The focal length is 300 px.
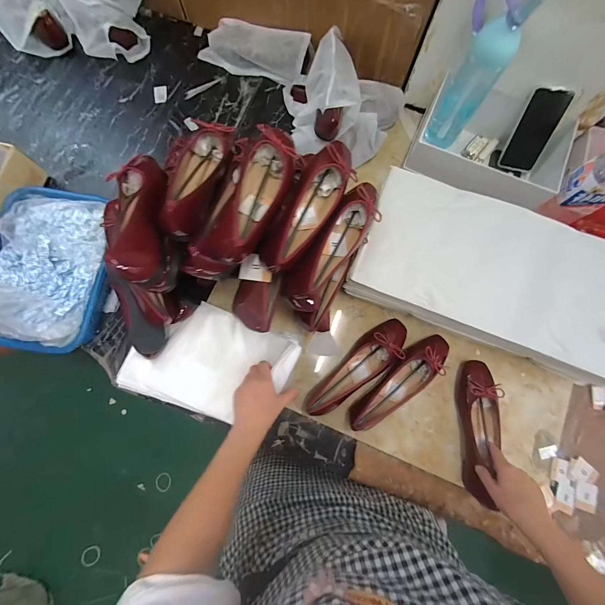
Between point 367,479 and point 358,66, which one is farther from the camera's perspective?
point 358,66

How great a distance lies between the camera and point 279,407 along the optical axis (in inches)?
20.74

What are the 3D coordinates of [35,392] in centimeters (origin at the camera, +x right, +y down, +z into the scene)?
(-123.2, 41.5, 138.1)

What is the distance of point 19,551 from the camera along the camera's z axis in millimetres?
1218

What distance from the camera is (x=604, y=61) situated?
54.1 centimetres

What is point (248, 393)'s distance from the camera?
1.652 ft

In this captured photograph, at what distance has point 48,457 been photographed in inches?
52.71

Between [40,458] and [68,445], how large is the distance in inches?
5.37

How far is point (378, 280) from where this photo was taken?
1.856 ft

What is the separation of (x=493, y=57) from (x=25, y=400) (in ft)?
6.707

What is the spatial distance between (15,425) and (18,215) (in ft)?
4.304

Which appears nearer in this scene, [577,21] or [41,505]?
[577,21]

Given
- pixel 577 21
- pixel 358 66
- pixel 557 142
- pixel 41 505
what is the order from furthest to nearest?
pixel 41 505
pixel 358 66
pixel 557 142
pixel 577 21

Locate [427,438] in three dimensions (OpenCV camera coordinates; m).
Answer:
(0.258, 0.280, 0.609)

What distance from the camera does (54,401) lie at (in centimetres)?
137.9

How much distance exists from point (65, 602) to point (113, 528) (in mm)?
290

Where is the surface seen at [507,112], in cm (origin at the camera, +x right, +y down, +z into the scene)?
(45.9, -42.6, 66.9)

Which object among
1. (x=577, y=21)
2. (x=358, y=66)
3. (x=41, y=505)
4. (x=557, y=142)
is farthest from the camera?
(x=41, y=505)

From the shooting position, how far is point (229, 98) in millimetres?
789

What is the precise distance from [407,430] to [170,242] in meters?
0.571

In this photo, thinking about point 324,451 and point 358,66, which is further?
point 358,66

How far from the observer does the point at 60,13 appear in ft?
2.518

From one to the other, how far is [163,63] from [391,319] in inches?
35.26
